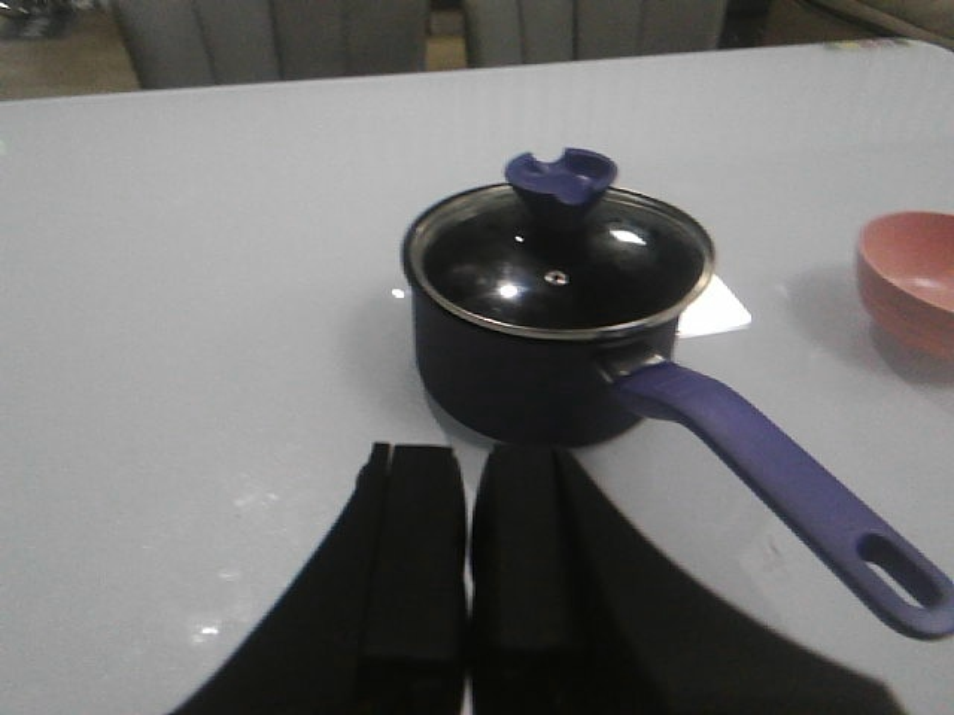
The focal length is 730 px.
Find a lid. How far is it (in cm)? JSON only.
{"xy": [544, 256], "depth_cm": 39.2}
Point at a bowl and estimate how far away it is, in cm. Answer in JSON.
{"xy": [905, 249], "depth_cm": 52.5}
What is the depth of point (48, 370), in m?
0.462
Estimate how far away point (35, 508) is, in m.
0.378
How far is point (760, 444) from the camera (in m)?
0.293
